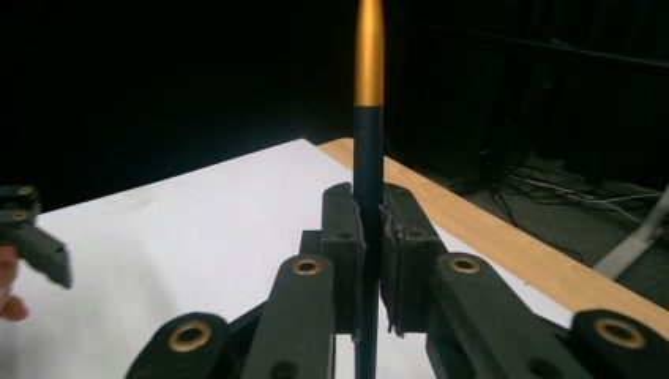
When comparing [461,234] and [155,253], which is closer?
[155,253]

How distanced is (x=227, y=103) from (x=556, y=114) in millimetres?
1644

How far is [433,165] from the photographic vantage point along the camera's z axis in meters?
1.603

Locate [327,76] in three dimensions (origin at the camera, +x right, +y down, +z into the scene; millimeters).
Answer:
(-26, -433, 1319)

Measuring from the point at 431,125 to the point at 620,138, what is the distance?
3.064 feet

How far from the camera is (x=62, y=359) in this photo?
26.1 cm

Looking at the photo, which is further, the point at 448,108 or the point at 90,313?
the point at 448,108

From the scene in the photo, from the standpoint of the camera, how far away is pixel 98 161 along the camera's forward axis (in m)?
0.870

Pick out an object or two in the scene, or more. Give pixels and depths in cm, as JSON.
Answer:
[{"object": "pen", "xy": [366, 119], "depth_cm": 9.2}]

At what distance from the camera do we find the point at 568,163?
181.8 cm

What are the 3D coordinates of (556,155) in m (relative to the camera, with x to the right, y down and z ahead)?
(1.204, -0.183, 1.847)

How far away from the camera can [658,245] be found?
1385 mm

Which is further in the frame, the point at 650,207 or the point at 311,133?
the point at 650,207

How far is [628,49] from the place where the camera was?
4.881 feet

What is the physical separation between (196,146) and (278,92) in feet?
1.093

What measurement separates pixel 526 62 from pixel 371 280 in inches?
56.99

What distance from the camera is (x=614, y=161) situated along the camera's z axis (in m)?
1.661

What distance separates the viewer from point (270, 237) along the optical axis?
381 mm
